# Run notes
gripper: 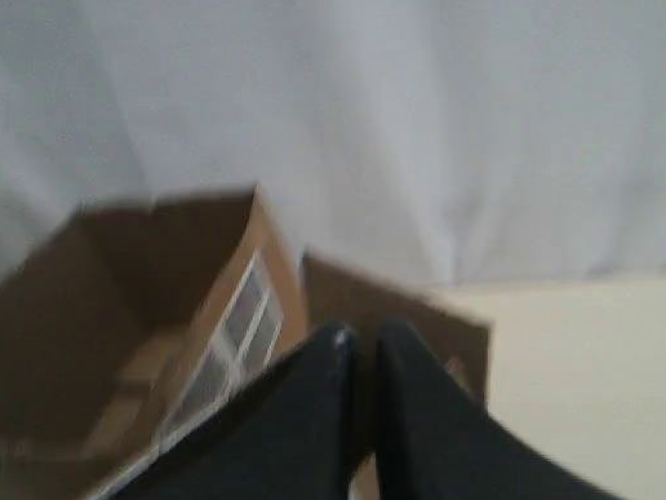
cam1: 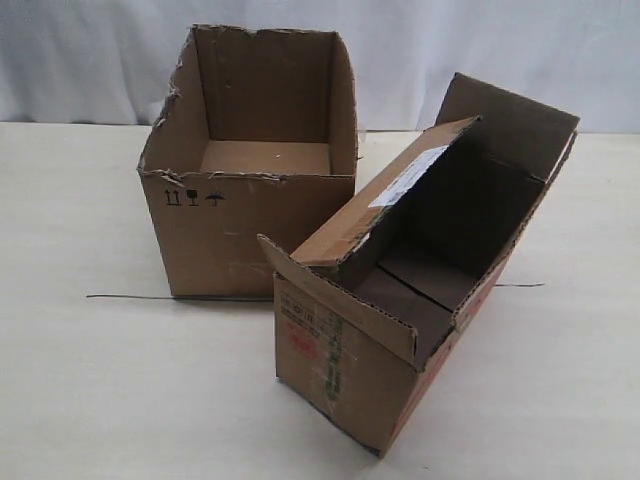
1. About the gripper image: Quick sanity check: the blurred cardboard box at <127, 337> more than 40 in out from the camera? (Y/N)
N
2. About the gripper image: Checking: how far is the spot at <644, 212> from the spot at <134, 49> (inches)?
About 19.6 in
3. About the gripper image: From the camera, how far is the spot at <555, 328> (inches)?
About 23.7 in
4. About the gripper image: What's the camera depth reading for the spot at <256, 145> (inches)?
About 24.2 in
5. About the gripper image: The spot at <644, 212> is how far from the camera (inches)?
About 23.6 in
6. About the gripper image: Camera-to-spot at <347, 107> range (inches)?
About 22.7 in
